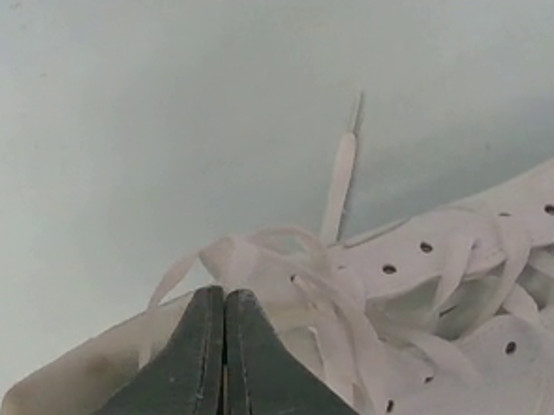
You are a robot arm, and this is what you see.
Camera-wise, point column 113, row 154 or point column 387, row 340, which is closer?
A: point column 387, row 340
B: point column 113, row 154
A

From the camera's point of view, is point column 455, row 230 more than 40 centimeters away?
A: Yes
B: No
B

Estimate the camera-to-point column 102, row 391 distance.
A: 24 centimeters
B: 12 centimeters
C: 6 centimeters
A

